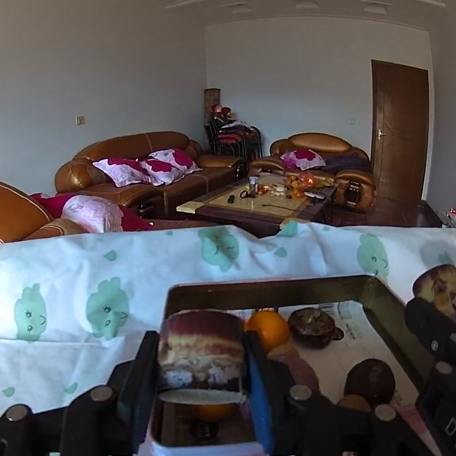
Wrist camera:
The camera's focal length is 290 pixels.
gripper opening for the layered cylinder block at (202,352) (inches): 1.2
